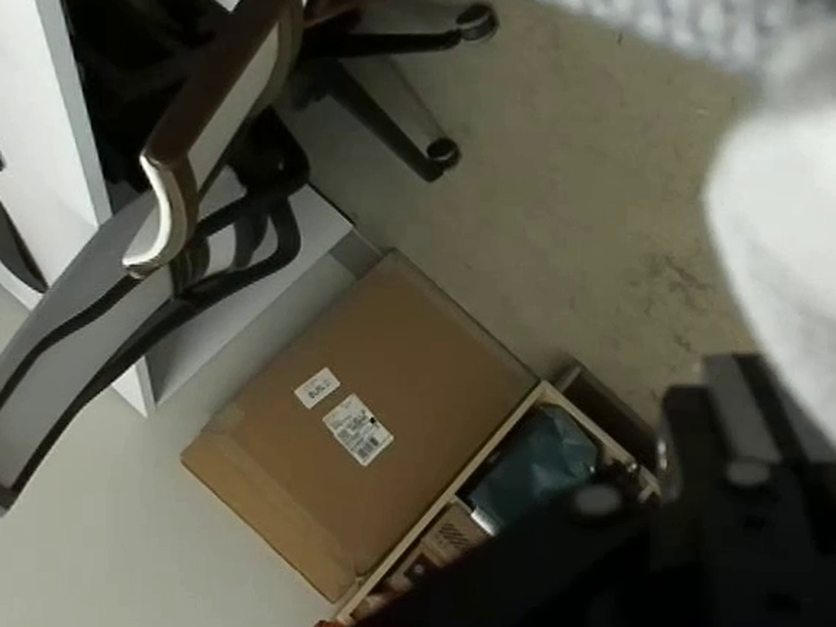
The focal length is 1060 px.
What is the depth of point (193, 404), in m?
2.33
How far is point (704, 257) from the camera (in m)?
1.87
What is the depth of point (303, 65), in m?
1.90
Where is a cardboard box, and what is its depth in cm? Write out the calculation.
Pixel: (368, 411)
Endpoints: (256, 532), (463, 311)
Size in pixels = √((463 - 256)² + (532 - 311)²) = 303 px
Actual size ≈ 66.8 cm
Distance = focal length · actual size / size in pixels = 1060 · 66.8 / 303 = 233.7 cm
